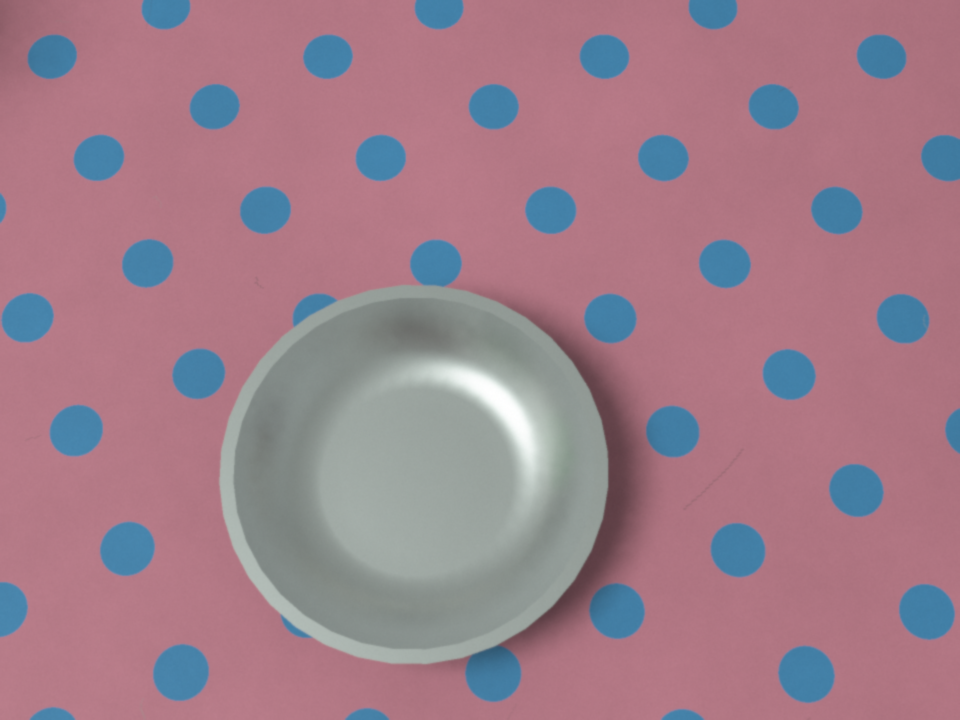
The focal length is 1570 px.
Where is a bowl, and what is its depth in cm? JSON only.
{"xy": [414, 474], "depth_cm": 35.2}
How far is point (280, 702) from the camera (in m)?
0.342
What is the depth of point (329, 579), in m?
0.343
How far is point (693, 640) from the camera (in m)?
0.345
